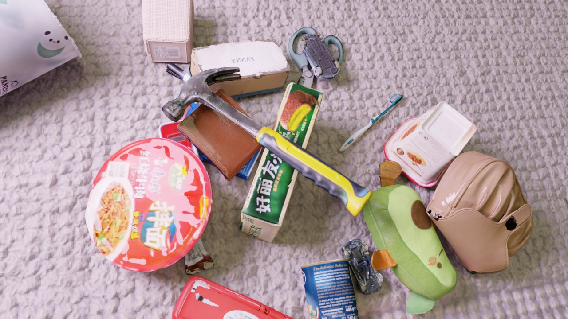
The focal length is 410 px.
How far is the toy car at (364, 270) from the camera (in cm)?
66.1
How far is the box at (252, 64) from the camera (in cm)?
73.2
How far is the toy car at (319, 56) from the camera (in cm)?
78.0
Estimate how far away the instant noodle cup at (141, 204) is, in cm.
60.7
